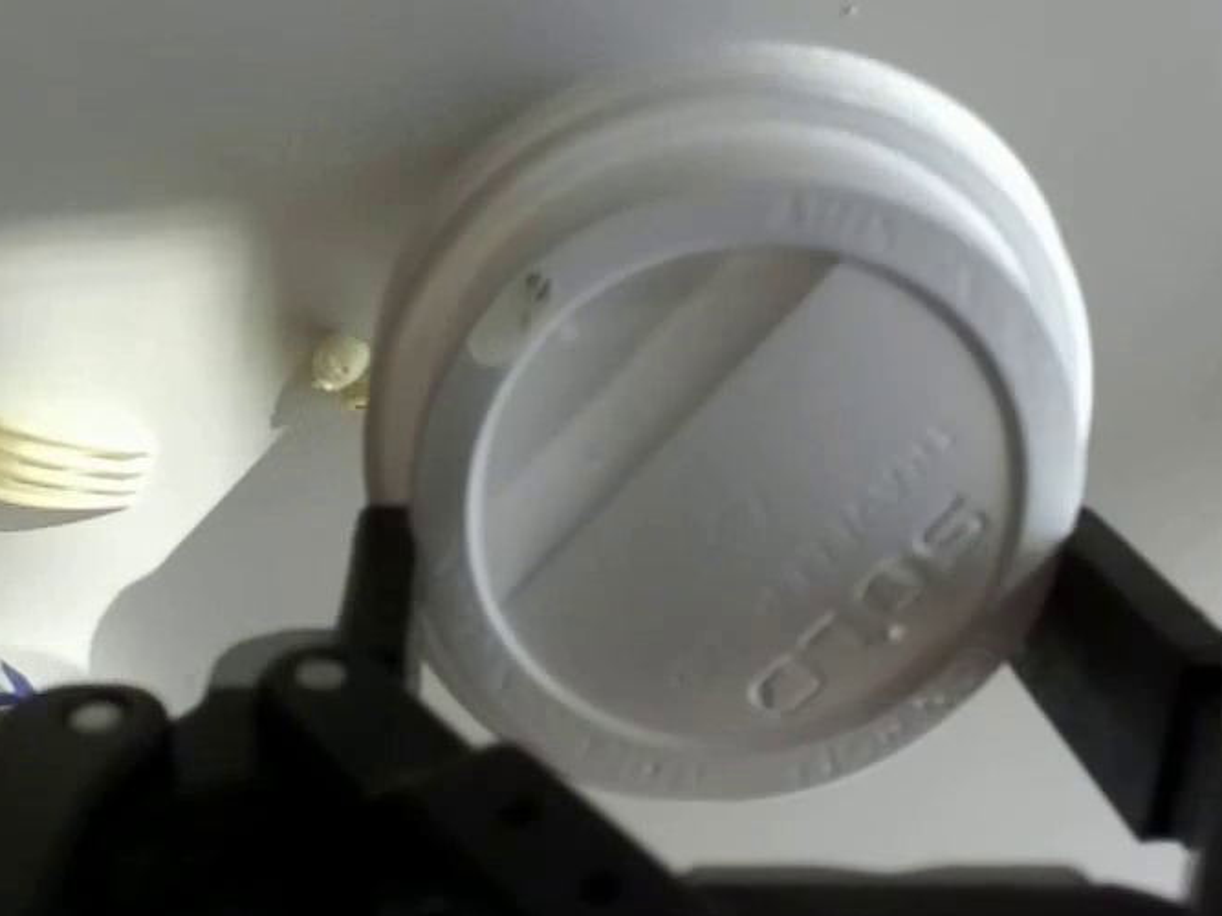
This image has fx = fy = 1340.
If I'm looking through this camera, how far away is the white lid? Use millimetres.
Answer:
It's about 152 mm away.
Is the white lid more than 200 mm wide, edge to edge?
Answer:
No
